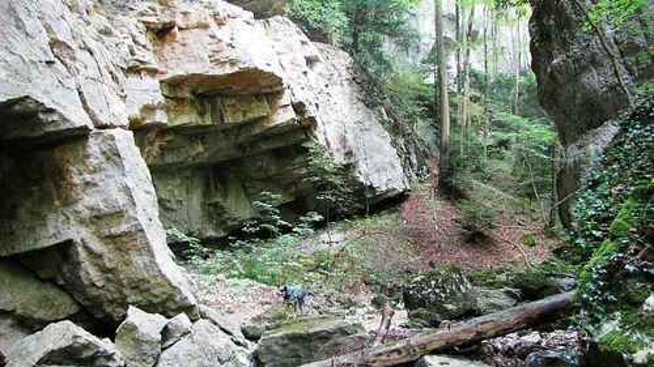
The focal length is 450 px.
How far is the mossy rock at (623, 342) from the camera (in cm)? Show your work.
Opposite edges: (602, 336), (648, 346)
Real size ≈ 34.4 cm
Apparent size = √((648 − 602)² + (346 − 336)²) = 47 px
Depth = focal length × real size ÷ apparent size = 450 × 34.4 ÷ 47 = 329.4 cm
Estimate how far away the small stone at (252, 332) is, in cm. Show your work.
Opposite edges: (240, 330), (264, 330)
Real size ≈ 34.3 cm
Apparent size = 264 − 240 = 24 px
Depth = focal length × real size ÷ apparent size = 450 × 34.3 ÷ 24 = 643.1 cm
